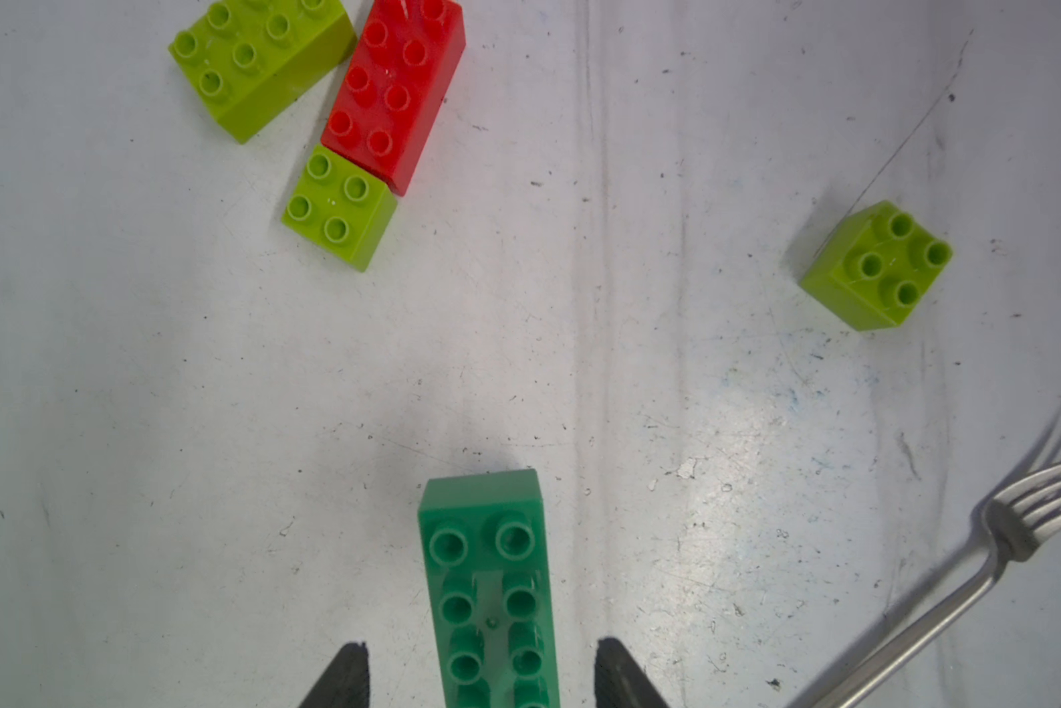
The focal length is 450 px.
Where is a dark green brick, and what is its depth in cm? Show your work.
Pixel: (493, 605)
Edges: (431, 611), (549, 599)
Apparent span = √((549 − 431)² + (611 − 599)²) = 119 px
Real span ≈ 3.1 cm
Depth = focal length × real span / apparent span = 450 × 3.1 / 119 = 11.7 cm
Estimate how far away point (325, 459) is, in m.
0.188
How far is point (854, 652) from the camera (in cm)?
18.9
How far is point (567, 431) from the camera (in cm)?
18.5
